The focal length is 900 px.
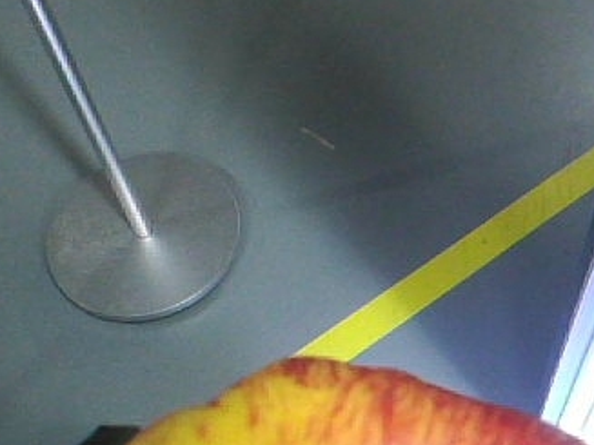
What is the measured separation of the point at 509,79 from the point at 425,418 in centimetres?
143.9

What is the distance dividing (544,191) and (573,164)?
2.66 inches

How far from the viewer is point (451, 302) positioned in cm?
126.5

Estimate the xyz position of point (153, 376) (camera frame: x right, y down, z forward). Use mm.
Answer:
(-190, 207, 1218)

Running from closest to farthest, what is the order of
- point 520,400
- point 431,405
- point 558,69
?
point 431,405
point 520,400
point 558,69

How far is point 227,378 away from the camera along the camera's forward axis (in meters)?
1.21

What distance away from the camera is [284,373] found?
97 mm

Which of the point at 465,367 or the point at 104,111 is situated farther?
the point at 104,111

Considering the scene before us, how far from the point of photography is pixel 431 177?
136.4 centimetres

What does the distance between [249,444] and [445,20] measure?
1.53 metres

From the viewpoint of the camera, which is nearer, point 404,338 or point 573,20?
point 404,338

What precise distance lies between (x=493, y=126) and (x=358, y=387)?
137.0 centimetres

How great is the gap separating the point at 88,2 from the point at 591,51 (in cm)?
88.8

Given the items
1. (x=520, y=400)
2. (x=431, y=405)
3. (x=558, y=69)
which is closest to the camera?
(x=431, y=405)

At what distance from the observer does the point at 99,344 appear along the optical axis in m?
1.26

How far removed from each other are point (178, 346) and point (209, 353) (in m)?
0.04

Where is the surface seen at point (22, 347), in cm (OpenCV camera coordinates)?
(-37.3, 17.3, 127.3)

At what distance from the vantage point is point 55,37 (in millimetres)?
1052

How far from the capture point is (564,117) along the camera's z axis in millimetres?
1412

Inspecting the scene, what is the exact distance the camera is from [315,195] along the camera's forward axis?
136.4cm

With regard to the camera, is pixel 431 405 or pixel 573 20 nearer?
pixel 431 405

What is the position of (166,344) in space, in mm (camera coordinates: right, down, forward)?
(-177, 167, 1246)

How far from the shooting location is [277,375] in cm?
9.7
